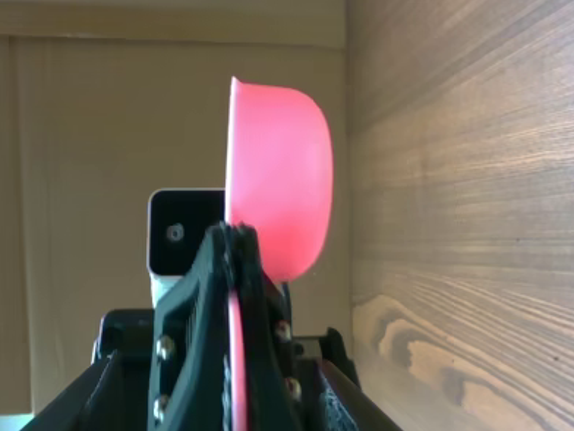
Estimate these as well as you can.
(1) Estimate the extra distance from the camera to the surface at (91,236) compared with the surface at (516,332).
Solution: 29.8 centimeters
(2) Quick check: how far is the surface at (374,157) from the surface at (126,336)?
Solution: 68.1 centimeters
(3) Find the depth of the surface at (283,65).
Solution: 86.7 centimeters
